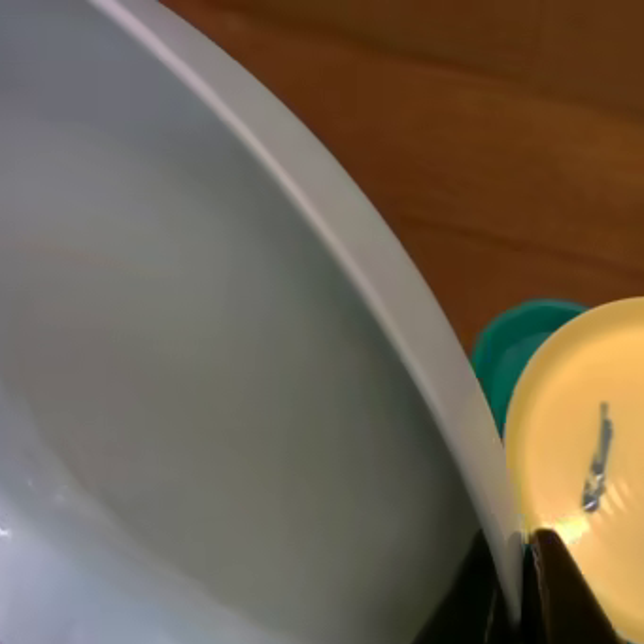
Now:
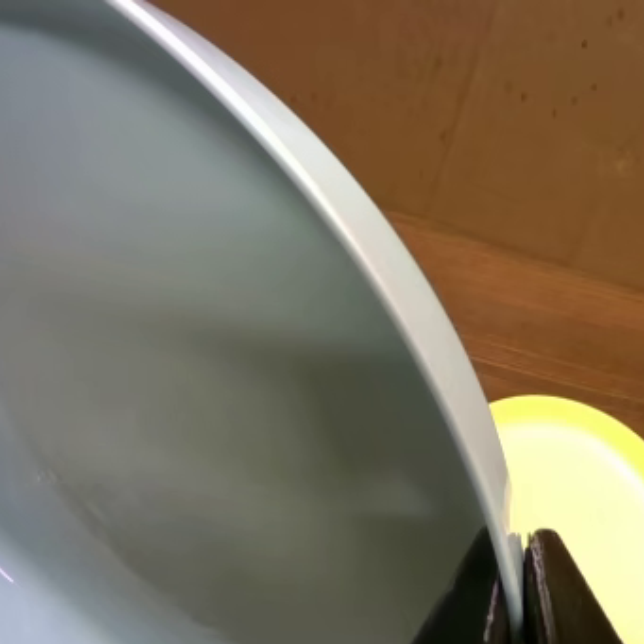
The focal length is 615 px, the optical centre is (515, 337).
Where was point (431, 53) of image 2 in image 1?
out of view
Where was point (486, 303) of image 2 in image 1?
[598, 183]
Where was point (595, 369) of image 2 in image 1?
out of view
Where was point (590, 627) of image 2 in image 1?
on the gripper
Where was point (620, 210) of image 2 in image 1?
out of view
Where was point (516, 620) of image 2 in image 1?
on the gripper
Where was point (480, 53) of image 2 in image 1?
out of view
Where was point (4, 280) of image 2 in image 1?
out of view
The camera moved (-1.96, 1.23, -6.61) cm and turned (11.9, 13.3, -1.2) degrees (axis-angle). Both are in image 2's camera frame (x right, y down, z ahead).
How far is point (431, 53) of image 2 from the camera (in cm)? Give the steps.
Match in image 1: out of view, so can't triangulate
Depth ≈ 47.9 cm
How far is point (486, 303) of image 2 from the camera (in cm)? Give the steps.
Match in image 1: (598, 183)
Lens distortion: small
Without the rotation = (598, 183) rotated by (-11.9, -13.3, 1.2) degrees = (456, 315)
Parallax in x = 456 − 486 = -30 px
Pixels from centre = 456 − 515 = -59 px
Depth = (focal length × move right − pixels from centre × move ahead) / parallax = (615 × (-1.96) − (-59) × (-6.61)) / (-30) = (-1205.4 − 389.99) / (-30) = -1595.39 / (-30) = 53.2 cm
